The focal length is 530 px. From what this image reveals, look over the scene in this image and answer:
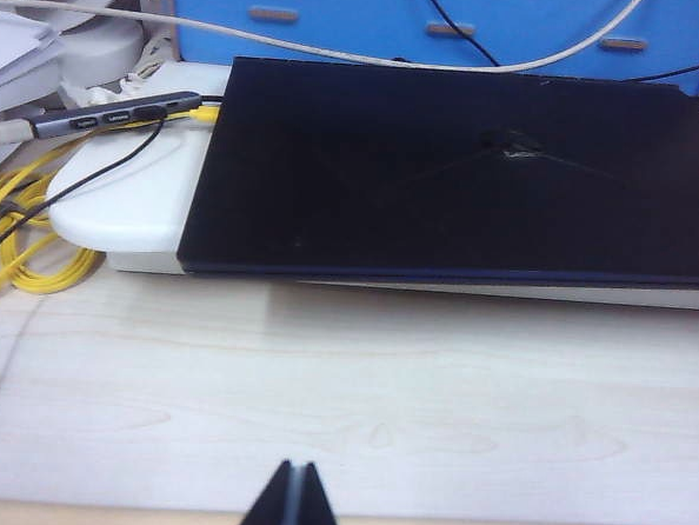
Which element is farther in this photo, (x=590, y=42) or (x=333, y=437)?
(x=590, y=42)

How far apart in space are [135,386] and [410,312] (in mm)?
148

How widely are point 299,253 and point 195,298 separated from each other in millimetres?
101

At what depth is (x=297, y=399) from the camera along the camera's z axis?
0.839ft

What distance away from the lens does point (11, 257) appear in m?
0.301

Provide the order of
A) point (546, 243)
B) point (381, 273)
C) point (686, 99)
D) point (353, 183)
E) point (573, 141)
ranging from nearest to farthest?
point (381, 273)
point (546, 243)
point (353, 183)
point (573, 141)
point (686, 99)

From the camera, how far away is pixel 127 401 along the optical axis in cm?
24.8

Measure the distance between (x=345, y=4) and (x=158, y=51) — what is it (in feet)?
0.573

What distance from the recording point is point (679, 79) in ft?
1.529

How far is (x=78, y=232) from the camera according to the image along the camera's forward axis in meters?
0.265

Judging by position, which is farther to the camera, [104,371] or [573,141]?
[573,141]

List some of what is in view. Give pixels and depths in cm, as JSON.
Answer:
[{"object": "pale wooden desk", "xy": [340, 409], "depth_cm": 25.3}]

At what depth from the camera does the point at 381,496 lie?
0.222 metres

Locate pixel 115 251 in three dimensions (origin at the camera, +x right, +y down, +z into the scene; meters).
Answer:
(-0.116, -0.006, 0.267)

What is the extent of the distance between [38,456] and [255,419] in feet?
0.294

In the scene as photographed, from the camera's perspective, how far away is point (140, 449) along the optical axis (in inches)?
9.06

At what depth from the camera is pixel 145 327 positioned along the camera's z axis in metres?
0.283

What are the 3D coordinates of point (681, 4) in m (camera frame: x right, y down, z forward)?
(0.275, -0.214, 0.440)
